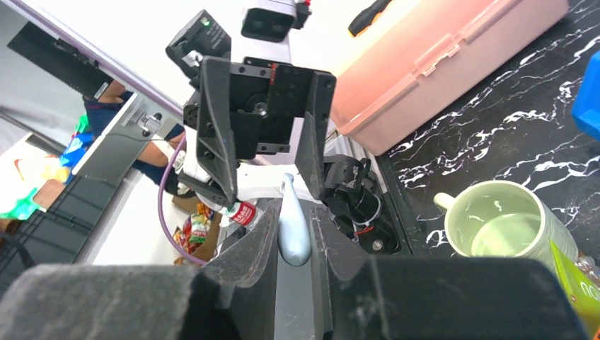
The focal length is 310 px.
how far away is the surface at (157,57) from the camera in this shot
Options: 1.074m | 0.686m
0.686m
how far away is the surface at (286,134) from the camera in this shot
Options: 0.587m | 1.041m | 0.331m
0.331m
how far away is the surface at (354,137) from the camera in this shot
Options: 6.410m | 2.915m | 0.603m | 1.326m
0.603m
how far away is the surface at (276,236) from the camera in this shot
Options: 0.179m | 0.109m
0.109m
